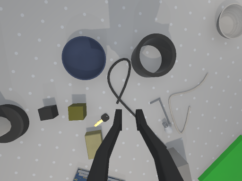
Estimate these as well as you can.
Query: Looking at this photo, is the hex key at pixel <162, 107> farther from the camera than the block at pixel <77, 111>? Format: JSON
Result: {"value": true}
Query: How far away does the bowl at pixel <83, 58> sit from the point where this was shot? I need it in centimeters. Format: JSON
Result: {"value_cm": 24.6}
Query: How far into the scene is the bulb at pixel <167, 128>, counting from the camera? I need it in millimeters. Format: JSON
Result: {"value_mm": 276}
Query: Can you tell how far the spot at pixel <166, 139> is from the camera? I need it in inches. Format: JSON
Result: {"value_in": 11.8}
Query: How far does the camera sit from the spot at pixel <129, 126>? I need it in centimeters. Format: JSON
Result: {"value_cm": 28.2}
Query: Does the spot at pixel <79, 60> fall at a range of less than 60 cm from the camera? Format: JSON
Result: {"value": true}
